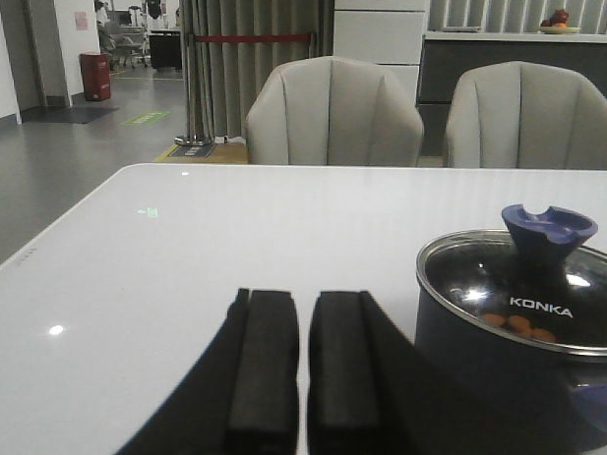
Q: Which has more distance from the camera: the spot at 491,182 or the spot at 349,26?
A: The spot at 349,26 is further away.
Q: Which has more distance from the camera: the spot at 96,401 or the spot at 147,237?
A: The spot at 147,237 is further away.
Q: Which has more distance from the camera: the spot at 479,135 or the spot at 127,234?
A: The spot at 479,135 is further away.
